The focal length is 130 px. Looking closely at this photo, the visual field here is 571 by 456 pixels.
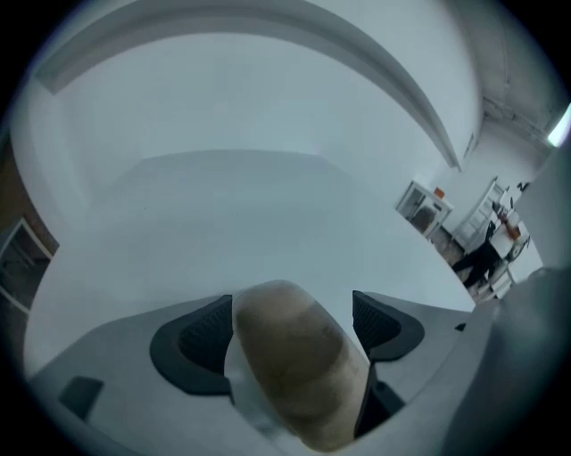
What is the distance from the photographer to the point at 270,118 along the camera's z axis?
1.972 feet

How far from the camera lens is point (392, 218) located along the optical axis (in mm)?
378

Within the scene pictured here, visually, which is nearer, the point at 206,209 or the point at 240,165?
the point at 206,209

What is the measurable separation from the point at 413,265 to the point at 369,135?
1.059m

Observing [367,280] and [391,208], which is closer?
[367,280]

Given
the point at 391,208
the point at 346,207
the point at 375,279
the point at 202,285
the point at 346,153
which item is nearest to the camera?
the point at 202,285

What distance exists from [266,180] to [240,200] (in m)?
0.142

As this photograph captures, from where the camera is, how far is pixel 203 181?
0.365 meters

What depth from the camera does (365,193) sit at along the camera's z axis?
0.484 m

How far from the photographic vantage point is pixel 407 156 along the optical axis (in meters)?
1.090

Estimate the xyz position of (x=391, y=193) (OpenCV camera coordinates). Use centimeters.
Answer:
(127.7, -44.9, 144.4)

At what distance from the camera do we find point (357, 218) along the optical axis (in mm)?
337

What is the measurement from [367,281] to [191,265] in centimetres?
28.2

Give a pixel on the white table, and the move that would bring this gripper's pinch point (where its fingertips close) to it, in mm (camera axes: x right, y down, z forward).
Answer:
[223,206], offset (-160, -106, 178)

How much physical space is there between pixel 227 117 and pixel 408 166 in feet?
6.079

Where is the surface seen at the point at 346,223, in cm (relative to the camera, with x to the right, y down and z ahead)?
(13.8, -1.5, 31.5)

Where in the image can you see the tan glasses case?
(299,375)

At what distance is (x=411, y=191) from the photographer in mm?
1511

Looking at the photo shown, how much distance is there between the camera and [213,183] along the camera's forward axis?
35.8 cm
